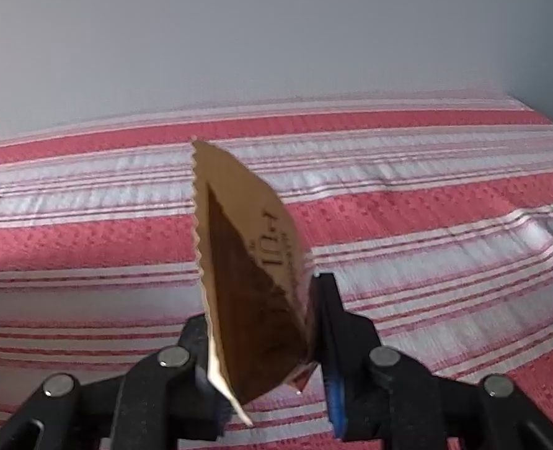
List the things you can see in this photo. A brown packet, a black two-fingered gripper, a striped red and white cloth, and a plain grey wall are in view.
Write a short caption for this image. A robot gripper holds up a small packet above striped fabric.
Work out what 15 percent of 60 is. 15 percent of 60 is 9.
In this picture, how far from the camera is the surface at x=467, y=175 (centimeters)? Leave out the unit. 31.2
Which is the more distant of the surface at x=540, y=282 and the brown snack packet located at x=248, y=280? surface at x=540, y=282
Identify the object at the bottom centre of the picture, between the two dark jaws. It is a small brown packet with a zigzag edge.
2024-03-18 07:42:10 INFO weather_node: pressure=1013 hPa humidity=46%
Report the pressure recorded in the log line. 1013 hPa
Give me the direct distance from the brown snack packet located at x=248, y=280 to the surface at x=451, y=430. Report lengths in centimeters. Leave out the unit. 5.6
